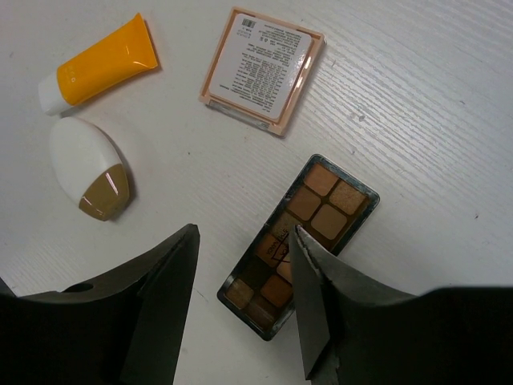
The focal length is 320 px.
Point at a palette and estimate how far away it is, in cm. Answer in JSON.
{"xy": [325, 200], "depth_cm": 21.0}
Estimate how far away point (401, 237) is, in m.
0.199
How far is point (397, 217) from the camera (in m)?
0.199
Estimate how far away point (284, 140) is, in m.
0.221
